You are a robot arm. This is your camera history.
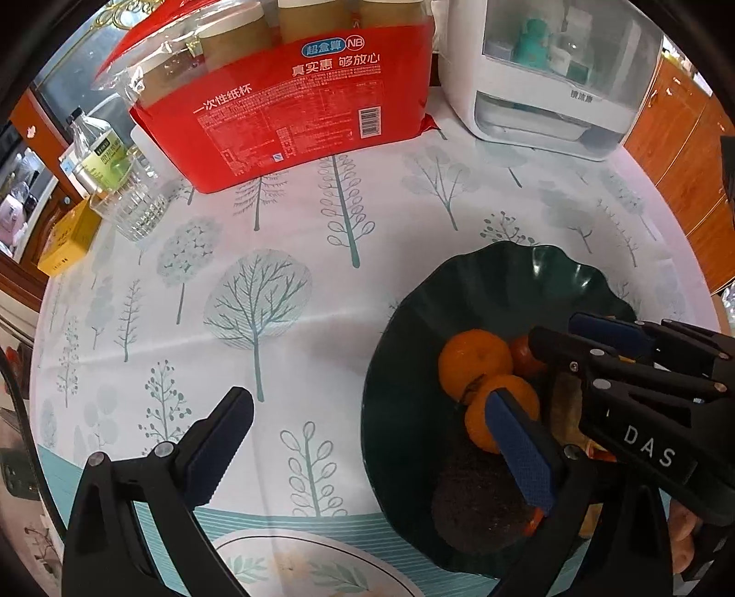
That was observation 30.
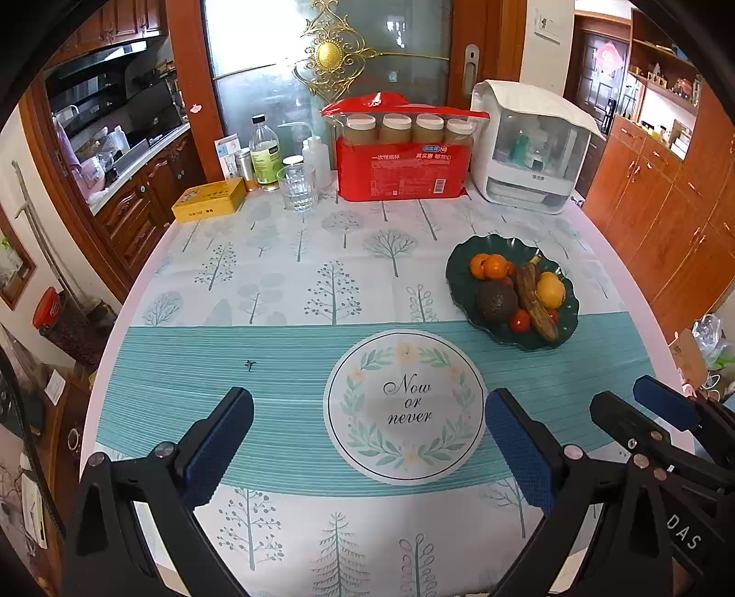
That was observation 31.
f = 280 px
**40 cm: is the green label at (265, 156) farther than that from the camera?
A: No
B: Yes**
B

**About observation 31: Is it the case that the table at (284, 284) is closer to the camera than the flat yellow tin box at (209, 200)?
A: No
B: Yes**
B

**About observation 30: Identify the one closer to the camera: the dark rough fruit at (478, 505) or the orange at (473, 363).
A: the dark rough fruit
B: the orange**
A

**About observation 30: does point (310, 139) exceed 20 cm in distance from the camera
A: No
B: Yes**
B

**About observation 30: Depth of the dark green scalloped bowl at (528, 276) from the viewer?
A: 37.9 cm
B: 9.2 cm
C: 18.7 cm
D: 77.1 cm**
C

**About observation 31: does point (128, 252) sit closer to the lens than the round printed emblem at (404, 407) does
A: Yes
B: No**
B

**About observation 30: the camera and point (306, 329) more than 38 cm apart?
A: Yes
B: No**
B

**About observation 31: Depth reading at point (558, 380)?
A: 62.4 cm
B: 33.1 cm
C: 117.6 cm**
B

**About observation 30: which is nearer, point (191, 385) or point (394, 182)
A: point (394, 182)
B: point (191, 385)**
B

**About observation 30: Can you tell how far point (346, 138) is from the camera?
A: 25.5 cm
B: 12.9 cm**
A

